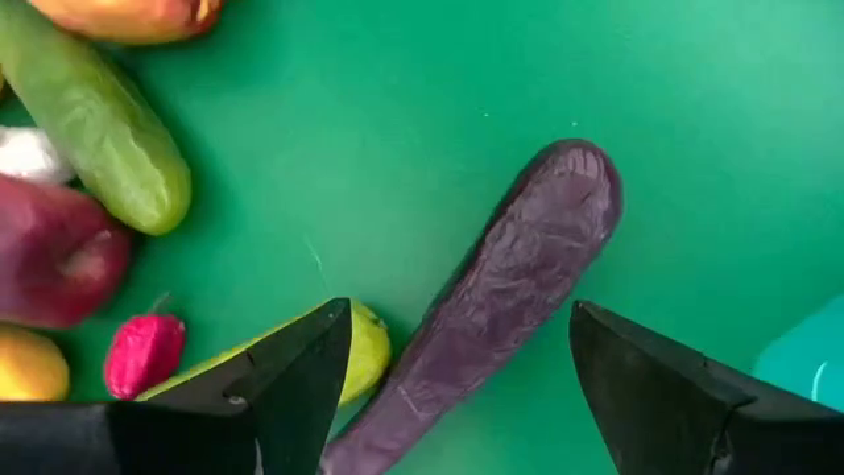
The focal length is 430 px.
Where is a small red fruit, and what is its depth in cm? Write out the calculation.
Location: (143, 354)
Opposite edges: (125, 323), (165, 380)
Size in pixels = √((165 − 125)² + (380 − 323)²) = 70 px
Real size ≈ 3.1 cm
Depth = focal length × real size / size in pixels = 430 × 3.1 / 70 = 19.0 cm
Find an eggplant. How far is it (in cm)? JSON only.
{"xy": [508, 297], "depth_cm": 14.8}
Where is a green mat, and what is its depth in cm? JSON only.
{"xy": [396, 119], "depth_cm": 20.0}
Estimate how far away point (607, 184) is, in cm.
14.3
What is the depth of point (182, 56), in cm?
22.9
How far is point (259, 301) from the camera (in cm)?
19.5
